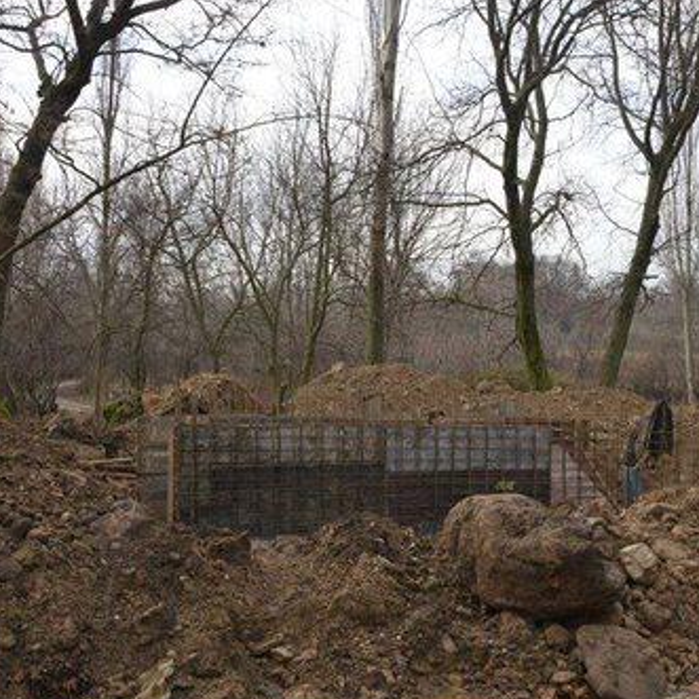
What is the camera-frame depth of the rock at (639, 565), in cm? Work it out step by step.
Opposite edges: (619, 560), (659, 561)
Real size parallel to the image plane ≈ 26.9 cm
Size in pixels = √((659 - 619)² + (561 - 560)²) = 40 px
Focal length ≈ 990 px
Depth = focal length × real size / size in pixels = 990 × 26.9 / 40 = 665.8 cm
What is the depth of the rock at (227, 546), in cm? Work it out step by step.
Opposite edges: (208, 548), (252, 548)
Real size parallel to the image plane ≈ 28.7 cm
Size in pixels = 252 - 208 = 44 px
Depth = focal length × real size / size in pixels = 990 × 28.7 / 44 = 645.8 cm
